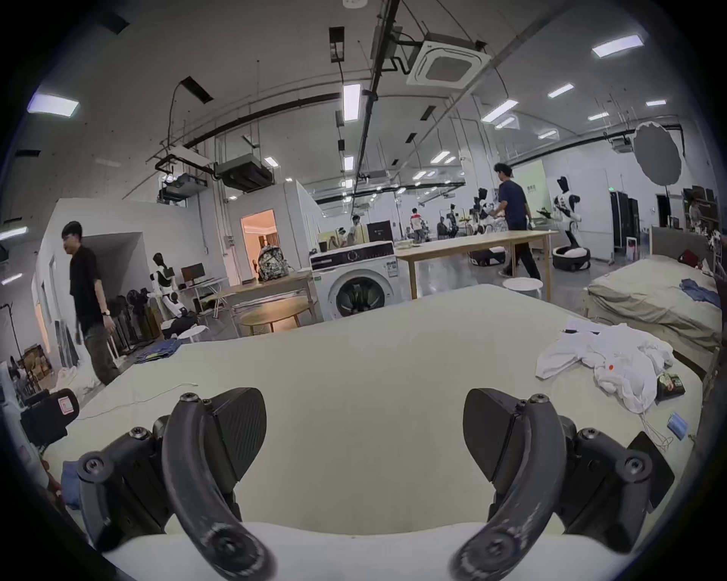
the surface at [301, 344] camera distance: 78 centimetres.
the surface at [423, 138] depth estimate: 641 centimetres.
3D distance between the surface at [226, 276] and the surface at [301, 344]: 579 centimetres.
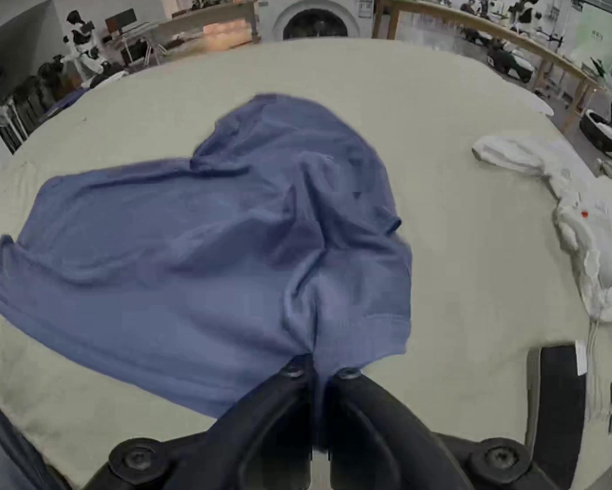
the surface at [413, 363] camera distance: 16 centimetres.
the surface at [411, 54] depth estimate: 58 centimetres.
3D distance between the surface at [477, 374] and the surface at [413, 363]: 6 centimetres.
